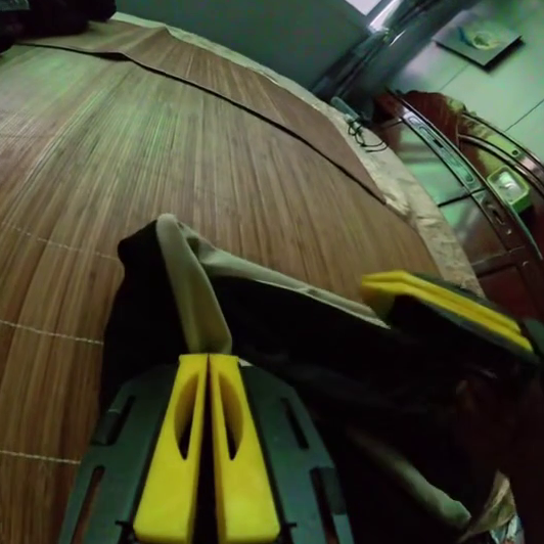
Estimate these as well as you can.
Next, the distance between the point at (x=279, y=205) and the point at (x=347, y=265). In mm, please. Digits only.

151

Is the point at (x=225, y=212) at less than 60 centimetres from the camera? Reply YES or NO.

YES

